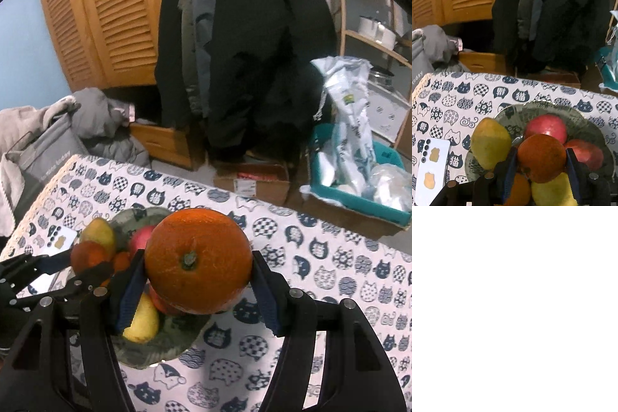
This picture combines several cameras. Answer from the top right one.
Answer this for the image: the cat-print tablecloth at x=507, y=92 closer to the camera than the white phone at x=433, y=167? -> Nope.
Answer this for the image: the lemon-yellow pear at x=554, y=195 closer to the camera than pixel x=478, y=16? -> Yep.
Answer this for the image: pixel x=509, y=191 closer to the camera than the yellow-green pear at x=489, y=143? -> Yep.
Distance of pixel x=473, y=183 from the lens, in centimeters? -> 7.5 centimeters.
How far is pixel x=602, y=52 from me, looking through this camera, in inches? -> 18.5 inches.
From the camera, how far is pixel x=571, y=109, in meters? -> 0.228 meters.
